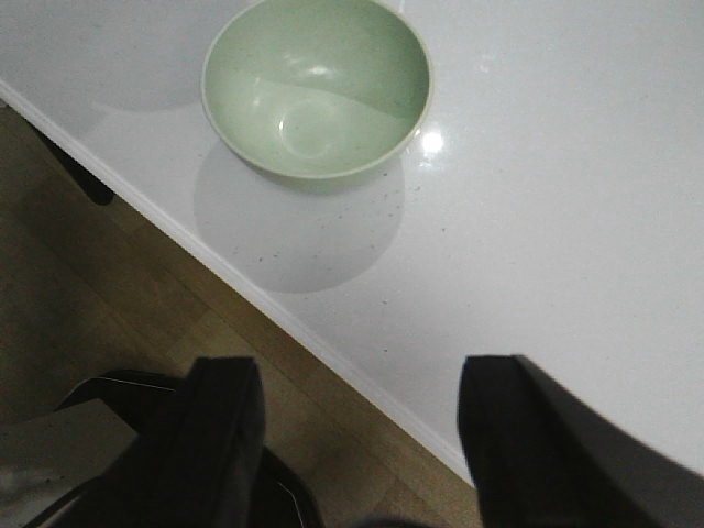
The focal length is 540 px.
ok so the surface at <396, 400> and the surface at <667, 198>, which one is further away from the camera in this shot
The surface at <667, 198>.
Let me know the depth of the surface at <615, 232>.
346 mm.
camera to the surface at <499, 184> distance pls
357 mm.
Figure out the depth difference between the surface at <59, 246> and the closer surface at <133, 56>
813 mm.
